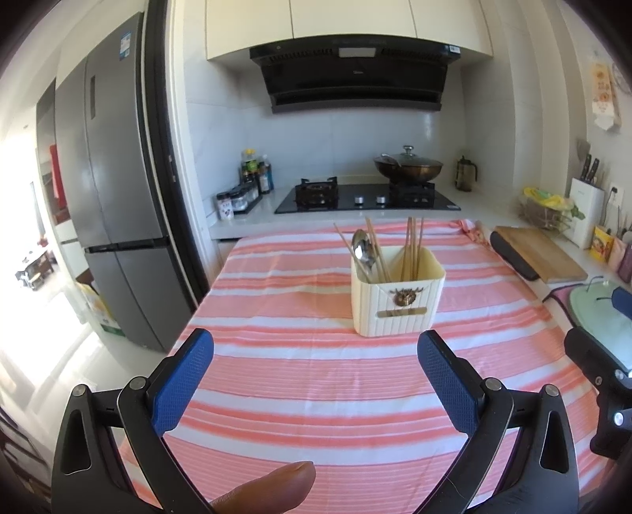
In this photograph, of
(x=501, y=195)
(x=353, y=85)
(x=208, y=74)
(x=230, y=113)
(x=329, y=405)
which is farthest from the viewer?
(x=230, y=113)

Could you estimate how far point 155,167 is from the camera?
2.265 feet

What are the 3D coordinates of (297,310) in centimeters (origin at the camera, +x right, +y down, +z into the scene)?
(-3.5, 10.4, 51.8)

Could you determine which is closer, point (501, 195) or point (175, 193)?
point (175, 193)

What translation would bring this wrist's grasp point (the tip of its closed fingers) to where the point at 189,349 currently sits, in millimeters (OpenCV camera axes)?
(-52, 2, -43)

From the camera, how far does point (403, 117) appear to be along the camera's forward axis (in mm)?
1085

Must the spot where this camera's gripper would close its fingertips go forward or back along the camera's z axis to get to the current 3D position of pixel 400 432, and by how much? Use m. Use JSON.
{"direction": "forward", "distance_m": 0.134}

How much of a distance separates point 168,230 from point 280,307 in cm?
60.8

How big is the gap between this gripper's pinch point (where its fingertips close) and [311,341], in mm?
330

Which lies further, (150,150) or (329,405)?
(150,150)

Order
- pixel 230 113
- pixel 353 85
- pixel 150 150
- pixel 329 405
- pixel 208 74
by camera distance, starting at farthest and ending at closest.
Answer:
pixel 230 113 → pixel 353 85 → pixel 208 74 → pixel 150 150 → pixel 329 405

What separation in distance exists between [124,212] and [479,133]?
1.730 m

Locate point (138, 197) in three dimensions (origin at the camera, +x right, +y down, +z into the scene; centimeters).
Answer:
(-70.5, -25.8, 77.3)

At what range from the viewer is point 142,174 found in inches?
28.48

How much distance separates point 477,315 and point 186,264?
98.3 cm

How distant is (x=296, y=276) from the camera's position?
0.632 m

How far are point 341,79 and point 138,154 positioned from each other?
931mm

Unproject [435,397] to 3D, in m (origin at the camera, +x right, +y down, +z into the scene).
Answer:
(0.189, 0.211, 0.301)

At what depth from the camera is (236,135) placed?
110.0cm

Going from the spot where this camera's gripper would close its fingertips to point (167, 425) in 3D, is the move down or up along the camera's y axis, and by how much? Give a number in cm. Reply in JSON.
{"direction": "down", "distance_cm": 2.3}

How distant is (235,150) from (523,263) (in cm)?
127.9

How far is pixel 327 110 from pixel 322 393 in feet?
4.179

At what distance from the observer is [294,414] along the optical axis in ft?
1.021

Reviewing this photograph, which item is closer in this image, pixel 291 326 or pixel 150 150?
pixel 291 326

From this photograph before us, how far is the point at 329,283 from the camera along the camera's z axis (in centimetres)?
59.7

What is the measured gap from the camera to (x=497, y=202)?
873mm

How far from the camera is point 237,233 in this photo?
88.1cm
